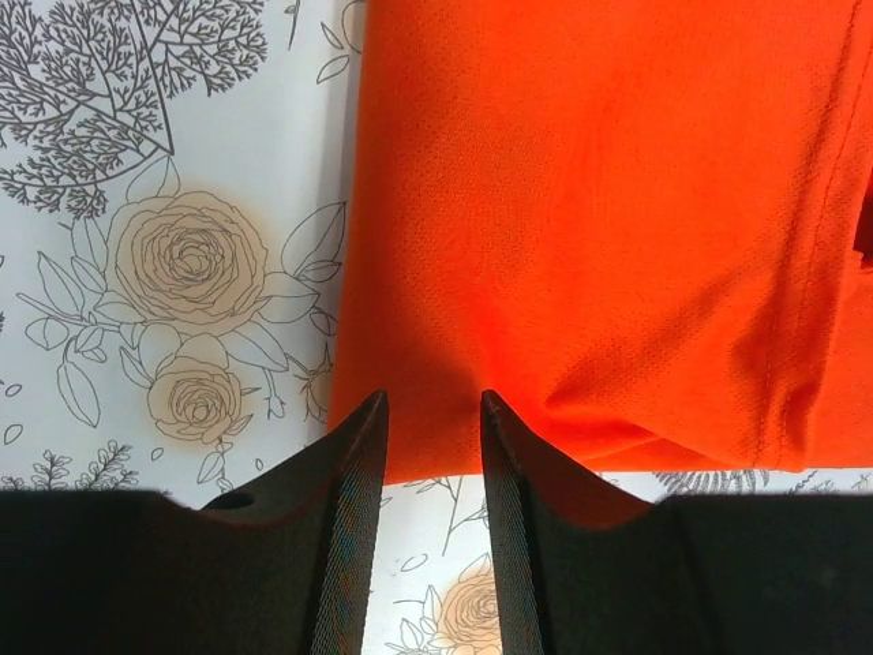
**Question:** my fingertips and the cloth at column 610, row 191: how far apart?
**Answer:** 8.0 cm.

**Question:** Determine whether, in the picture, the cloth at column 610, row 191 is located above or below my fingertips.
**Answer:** Above.

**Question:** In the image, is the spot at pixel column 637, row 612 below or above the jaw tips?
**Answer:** Below.

